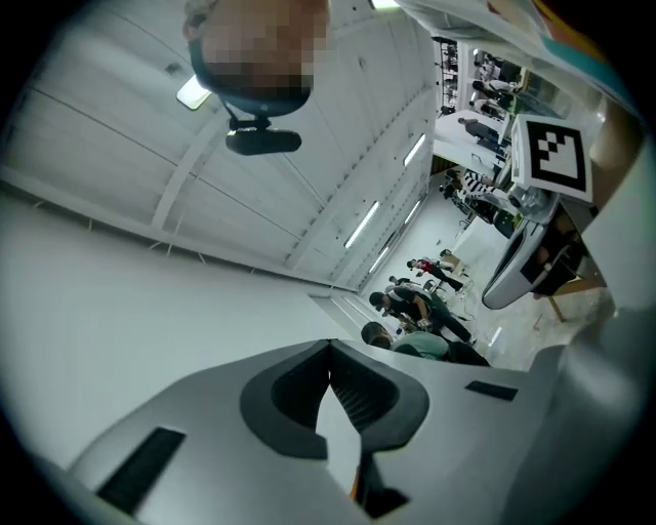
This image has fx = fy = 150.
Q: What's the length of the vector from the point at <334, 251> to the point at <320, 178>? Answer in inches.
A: 73.3
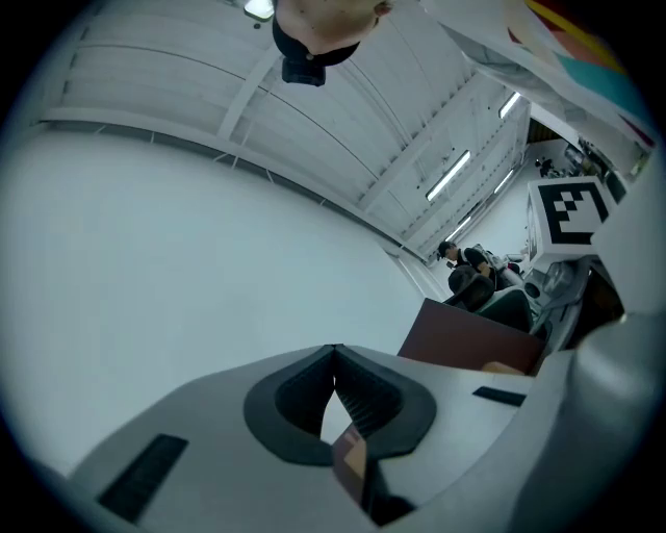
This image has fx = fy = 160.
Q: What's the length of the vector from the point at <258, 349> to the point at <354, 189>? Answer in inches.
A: 94.1
